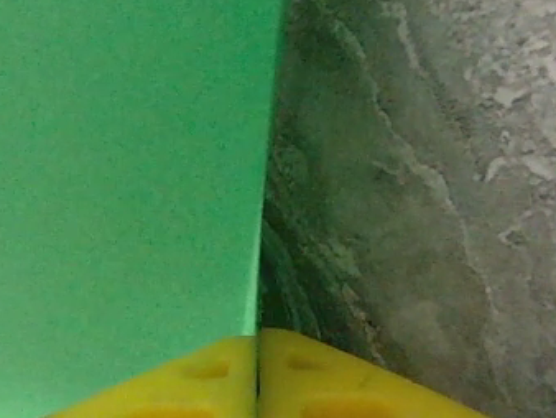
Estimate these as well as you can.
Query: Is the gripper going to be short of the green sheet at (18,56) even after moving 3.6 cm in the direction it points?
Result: no
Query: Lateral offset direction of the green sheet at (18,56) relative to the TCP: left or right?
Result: Easy: left.
